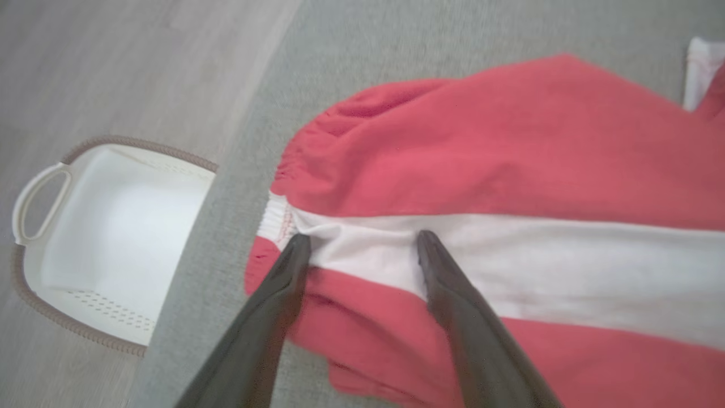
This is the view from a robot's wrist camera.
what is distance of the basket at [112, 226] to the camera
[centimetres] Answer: Around 39.4 centimetres
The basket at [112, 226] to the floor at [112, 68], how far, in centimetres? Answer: Around 42.1 centimetres
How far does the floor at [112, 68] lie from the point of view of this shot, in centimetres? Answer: Around 57.3 centimetres
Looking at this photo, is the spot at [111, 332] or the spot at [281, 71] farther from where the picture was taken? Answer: The spot at [111, 332]
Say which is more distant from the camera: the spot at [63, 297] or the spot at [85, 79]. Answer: The spot at [85, 79]
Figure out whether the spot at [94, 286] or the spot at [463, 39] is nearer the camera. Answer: The spot at [463, 39]
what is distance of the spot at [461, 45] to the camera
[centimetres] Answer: Around 13.6 centimetres
